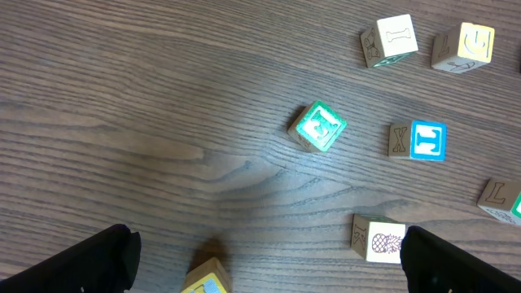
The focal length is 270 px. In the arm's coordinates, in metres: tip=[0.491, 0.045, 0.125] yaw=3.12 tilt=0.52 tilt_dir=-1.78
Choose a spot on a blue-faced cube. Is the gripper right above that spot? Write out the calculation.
Blue-faced cube: pixel (417, 137)
Going straight down, the gripper lands at: (243, 195)
Error right in the picture ≈ 0.136 m
Error up in the picture ≈ 0.050 m
Picture right, in the arm's axes = (cos(yaw), sin(yaw)) = (cos(3.12), sin(3.12)) = (-1.000, 0.022)
Picture up, in the arm's axes = (-sin(yaw), cos(yaw)) = (-0.022, -1.000)
Move = error right * picture right + error up * picture up = 0.136 * (-1.000, 0.022) + 0.050 * (-0.022, -1.000) = (-0.137, -0.047) m
New position = tip + move = (0.491, 0.045) + (-0.137, -0.047) = (0.354, -0.002) m
Distance to move = sqrt((-0.137)^2 + (-0.047)^2) = 0.145 m
Lined up (within 0.02 m)? 0.145 >= 0.02, so no
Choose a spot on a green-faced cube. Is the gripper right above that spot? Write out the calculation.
Green-faced cube: pixel (317, 127)
Going straight down, the gripper lands at: (243, 195)
Error right in the picture ≈ 0.055 m
Error up in the picture ≈ 0.055 m
Picture right, in the arm's axes = (cos(yaw), sin(yaw)) = (cos(3.12), sin(3.12)) = (-1.000, 0.022)
Picture up, in the arm's axes = (-sin(yaw), cos(yaw)) = (-0.022, -1.000)
Move = error right * picture right + error up * picture up = 0.055 * (-1.000, 0.022) + 0.055 * (-0.022, -1.000) = (-0.056, -0.054) m
New position = tip + move = (0.491, 0.045) + (-0.056, -0.054) = (0.435, -0.009) m
Distance to move = sqrt((-0.056)^2 + (-0.054)^2) = 0.078 m
Lined up (within 0.02 m)? 0.078 >= 0.02, so no
